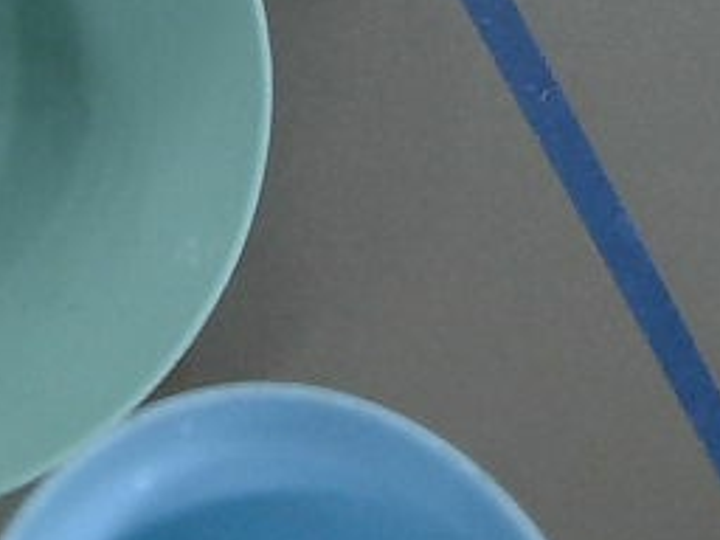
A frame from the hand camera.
(1) What's the distance from my viewpoint to point (338, 7)?
[a] 16.9 cm
[b] 24.5 cm
[c] 35.6 cm
[d] 11.6 cm
Solution: b
(2) Estimate depth: point (279, 358).
[a] 121.3 cm
[b] 262.7 cm
[c] 56.0 cm
[d] 25.8 cm
Solution: d
(3) Depth estimate for point (487, 448), please.
[a] 28.9 cm
[b] 19.8 cm
Solution: a
(4) I want to know how far point (217, 313) is from the camera.
[a] 53.5 cm
[b] 25.0 cm
Solution: b
(5) I'd like to know which is nearer the camera: point (639, 341) or point (15, 471).
[a] point (639, 341)
[b] point (15, 471)
Solution: b
